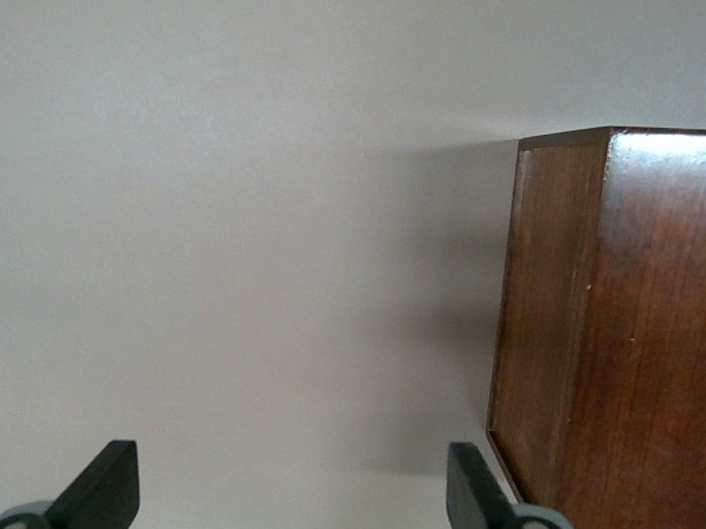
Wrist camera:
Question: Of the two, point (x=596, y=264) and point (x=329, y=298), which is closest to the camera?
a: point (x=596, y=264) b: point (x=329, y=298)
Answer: a

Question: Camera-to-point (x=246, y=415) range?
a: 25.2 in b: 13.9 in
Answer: a

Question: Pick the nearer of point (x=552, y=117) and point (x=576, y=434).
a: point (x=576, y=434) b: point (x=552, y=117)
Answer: a

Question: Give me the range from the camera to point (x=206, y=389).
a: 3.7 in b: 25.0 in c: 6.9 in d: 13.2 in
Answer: b

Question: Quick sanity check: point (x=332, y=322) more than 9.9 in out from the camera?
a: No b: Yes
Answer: b

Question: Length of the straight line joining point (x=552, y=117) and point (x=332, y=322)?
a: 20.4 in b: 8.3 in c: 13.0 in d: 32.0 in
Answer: c

